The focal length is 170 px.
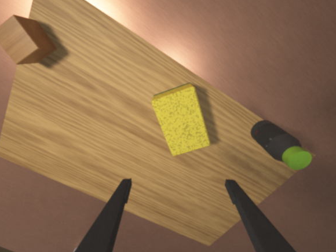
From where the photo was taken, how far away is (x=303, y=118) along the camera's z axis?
308mm

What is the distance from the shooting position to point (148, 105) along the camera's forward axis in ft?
0.967

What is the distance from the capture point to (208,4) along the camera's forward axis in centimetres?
23.8

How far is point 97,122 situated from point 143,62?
0.139m

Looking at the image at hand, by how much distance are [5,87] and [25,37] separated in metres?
0.125

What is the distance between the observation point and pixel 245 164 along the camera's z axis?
1.136 feet

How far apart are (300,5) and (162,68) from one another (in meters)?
0.210

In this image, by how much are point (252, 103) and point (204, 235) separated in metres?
0.353

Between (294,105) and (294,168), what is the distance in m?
0.125

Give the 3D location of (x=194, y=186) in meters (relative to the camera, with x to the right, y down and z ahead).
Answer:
(0.058, 0.133, 0.368)

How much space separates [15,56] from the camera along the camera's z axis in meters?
0.221

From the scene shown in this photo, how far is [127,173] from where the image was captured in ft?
1.159

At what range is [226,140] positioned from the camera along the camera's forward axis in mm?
323

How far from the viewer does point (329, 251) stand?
0.464 metres

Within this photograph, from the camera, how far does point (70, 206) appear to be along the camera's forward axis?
393 mm

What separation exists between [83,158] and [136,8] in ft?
0.934

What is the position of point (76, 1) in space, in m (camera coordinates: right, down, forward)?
(-0.129, -0.175, 0.234)

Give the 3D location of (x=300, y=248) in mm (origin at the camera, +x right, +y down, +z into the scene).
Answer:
(359, 334, 458)
